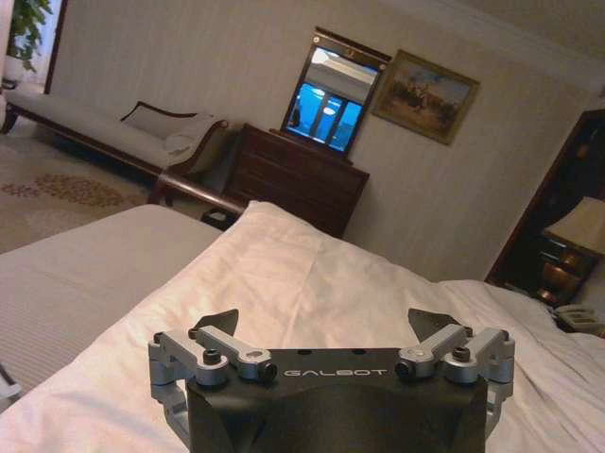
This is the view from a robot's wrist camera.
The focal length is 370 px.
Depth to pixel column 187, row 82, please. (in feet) I'd estimate 11.8 feet.
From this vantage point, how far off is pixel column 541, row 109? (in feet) Roughly 11.1 feet.
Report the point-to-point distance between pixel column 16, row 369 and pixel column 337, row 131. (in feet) Best guess: 10.6 feet.
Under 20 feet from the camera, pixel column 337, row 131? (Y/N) Y
